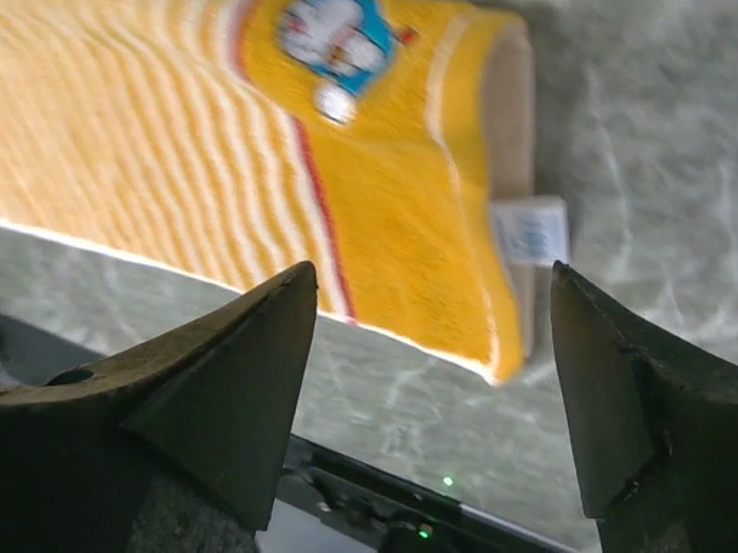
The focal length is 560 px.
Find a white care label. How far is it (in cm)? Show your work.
Pixel: (529, 225)
Edge pixels: (497, 235), (567, 229)
Apparent size = sqrt((567 - 497)^2 + (235 - 229)^2) = 70 px
True size: about 2.6 cm
Distance from the camera = focal length * true size / apparent size = 560 * 2.6 / 70 = 20.8 cm
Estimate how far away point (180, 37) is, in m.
0.202
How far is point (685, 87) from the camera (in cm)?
16.4
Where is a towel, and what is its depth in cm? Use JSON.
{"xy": [220, 132], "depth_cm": 24.3}
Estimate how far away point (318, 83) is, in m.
0.170
